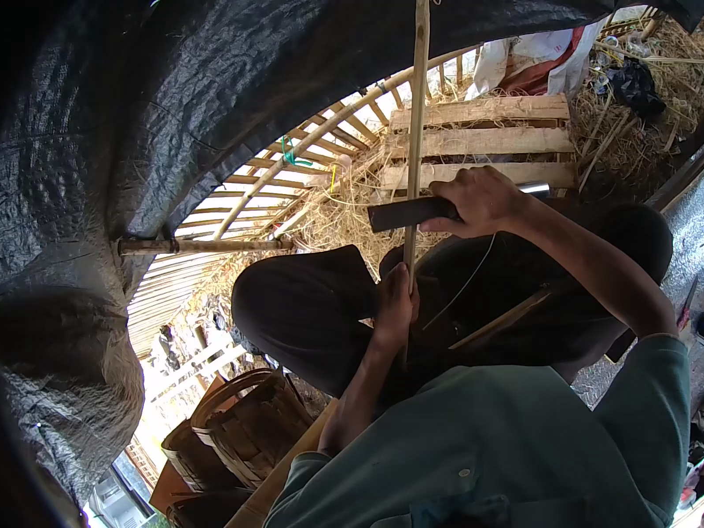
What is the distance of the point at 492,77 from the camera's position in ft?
2.382

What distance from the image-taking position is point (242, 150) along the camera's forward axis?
0.655 m

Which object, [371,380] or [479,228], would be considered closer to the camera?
[479,228]

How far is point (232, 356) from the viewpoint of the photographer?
176.3 cm

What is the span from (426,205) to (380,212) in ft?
0.203

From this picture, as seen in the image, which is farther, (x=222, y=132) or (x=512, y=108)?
(x=512, y=108)

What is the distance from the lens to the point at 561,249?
23.9 centimetres

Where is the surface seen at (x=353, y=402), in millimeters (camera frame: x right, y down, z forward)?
(-3, 205, 366)

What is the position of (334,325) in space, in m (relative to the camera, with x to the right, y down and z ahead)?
(-0.026, 0.090, 0.391)

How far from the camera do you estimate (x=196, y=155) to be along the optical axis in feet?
1.663

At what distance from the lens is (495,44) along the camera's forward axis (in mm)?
535

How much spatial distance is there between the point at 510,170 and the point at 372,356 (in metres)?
0.625

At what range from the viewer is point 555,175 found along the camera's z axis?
543mm

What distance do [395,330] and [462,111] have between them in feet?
2.412

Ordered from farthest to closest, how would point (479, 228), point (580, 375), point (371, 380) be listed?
1. point (580, 375)
2. point (371, 380)
3. point (479, 228)

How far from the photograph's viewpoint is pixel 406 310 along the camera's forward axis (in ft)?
1.155

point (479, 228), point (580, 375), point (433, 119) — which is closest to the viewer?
point (479, 228)

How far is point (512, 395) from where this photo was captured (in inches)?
9.50

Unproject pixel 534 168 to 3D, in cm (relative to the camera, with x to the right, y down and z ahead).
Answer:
(49.2, -26.8, 58.7)

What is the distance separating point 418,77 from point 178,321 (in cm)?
282.2

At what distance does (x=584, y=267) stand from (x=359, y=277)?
40.2 centimetres

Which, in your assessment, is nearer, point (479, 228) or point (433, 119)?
point (479, 228)

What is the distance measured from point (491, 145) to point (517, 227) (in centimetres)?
54.4
